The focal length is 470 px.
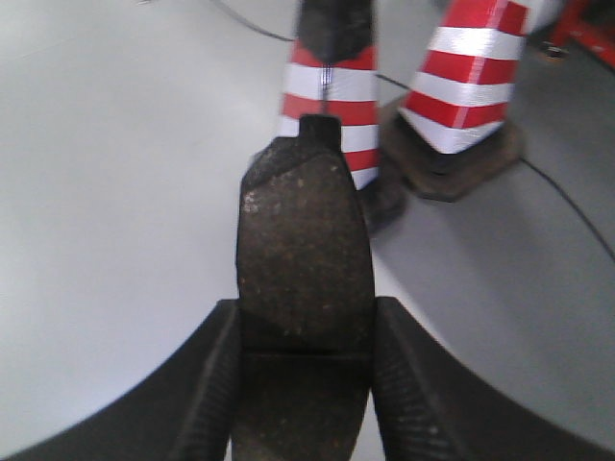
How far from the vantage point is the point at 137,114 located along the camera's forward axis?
1.452 m

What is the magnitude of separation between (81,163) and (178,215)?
13.49 inches

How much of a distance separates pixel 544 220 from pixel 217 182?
34.84 inches

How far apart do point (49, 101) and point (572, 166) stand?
156.7 cm

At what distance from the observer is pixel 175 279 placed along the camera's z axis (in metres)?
1.163

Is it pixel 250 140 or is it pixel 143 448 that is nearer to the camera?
pixel 143 448

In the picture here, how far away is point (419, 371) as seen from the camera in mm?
106

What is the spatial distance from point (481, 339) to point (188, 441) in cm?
112.6

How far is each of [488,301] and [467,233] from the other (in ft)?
0.614

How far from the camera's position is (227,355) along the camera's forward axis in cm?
12.4

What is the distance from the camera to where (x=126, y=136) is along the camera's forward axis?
4.607 ft

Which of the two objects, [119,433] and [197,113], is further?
[197,113]

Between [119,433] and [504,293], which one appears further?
[504,293]

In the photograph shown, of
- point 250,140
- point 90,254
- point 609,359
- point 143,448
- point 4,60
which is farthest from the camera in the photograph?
point 4,60

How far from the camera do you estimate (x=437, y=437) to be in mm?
86

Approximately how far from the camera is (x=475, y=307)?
1138mm

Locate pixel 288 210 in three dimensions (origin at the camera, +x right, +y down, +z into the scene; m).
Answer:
(-0.006, -0.001, 0.153)

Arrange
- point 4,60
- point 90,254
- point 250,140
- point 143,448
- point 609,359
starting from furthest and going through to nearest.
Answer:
point 4,60, point 250,140, point 90,254, point 609,359, point 143,448

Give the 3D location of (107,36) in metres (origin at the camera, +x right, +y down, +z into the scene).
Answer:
(-0.687, -0.614, 1.647)

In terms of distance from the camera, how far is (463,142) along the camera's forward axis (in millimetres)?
1244

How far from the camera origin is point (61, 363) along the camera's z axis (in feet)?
3.450

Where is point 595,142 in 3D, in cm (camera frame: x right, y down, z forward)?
(84.5, -21.3, 140.4)

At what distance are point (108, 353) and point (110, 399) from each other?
98mm
